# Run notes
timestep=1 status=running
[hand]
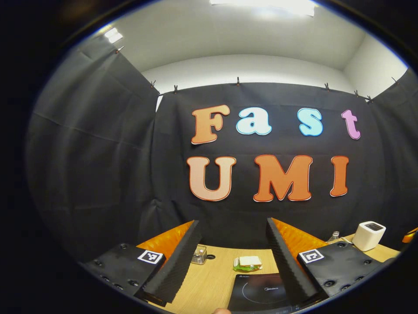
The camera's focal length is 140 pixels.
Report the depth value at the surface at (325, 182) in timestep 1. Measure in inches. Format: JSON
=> {"result_in": 24.9}
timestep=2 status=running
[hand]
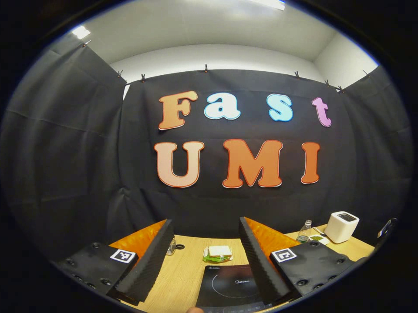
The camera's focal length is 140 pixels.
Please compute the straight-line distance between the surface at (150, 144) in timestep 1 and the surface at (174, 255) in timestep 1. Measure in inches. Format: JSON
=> {"result_in": 37.8}
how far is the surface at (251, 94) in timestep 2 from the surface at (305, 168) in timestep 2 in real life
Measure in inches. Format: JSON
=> {"result_in": 26.4}
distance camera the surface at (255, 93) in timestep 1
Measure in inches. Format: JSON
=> {"result_in": 35.2}
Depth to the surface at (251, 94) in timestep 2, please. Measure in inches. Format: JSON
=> {"result_in": 33.0}
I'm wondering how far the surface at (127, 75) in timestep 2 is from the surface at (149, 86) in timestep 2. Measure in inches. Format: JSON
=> {"result_in": 19.5}
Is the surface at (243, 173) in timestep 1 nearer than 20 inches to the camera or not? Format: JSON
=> {"result": false}
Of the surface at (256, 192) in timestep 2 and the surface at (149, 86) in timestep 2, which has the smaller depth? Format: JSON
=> {"result": "surface at (256, 192) in timestep 2"}
